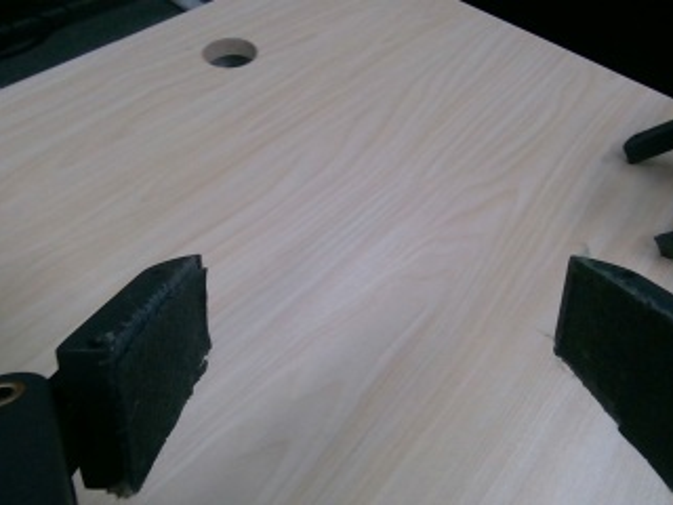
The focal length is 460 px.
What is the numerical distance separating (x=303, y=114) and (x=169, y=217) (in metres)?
0.142

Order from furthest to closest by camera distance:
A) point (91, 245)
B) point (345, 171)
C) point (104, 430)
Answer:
point (345, 171) > point (91, 245) > point (104, 430)

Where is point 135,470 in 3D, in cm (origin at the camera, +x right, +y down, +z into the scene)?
(-3.0, 3.3, 6.9)

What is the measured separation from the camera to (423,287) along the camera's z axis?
11.27 inches

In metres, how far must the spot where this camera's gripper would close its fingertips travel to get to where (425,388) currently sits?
0.156

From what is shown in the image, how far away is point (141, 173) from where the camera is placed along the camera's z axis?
12.96 inches

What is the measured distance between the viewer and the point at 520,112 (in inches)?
15.48

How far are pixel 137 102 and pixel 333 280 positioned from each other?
231mm

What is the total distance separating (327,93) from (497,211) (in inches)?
6.97

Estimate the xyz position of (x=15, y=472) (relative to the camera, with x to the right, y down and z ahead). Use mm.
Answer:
(-35, 24, 49)

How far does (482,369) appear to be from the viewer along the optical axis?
25.7cm

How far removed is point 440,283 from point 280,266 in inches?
4.00

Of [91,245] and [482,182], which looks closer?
[91,245]

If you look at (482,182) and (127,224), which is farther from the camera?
(482,182)

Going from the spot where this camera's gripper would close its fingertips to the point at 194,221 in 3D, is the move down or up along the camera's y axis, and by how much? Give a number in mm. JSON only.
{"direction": "up", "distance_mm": 28}

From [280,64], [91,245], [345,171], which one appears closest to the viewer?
[91,245]

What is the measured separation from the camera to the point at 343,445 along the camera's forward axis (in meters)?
0.230

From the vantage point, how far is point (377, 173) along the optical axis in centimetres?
34.2

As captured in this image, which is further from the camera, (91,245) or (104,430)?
(91,245)

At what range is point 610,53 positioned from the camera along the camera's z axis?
1331 mm

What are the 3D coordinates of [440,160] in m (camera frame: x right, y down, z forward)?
(0.081, -0.071, 0.353)

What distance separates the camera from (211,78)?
1.305 ft

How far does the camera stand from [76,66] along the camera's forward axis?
398 mm

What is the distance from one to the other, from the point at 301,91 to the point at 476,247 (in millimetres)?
202

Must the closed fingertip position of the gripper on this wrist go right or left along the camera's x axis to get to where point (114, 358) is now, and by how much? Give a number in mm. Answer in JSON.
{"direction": "left", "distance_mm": 43}

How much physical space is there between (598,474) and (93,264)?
307mm

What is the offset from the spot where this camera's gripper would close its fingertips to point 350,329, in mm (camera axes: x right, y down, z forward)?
(-3, 37, 154)
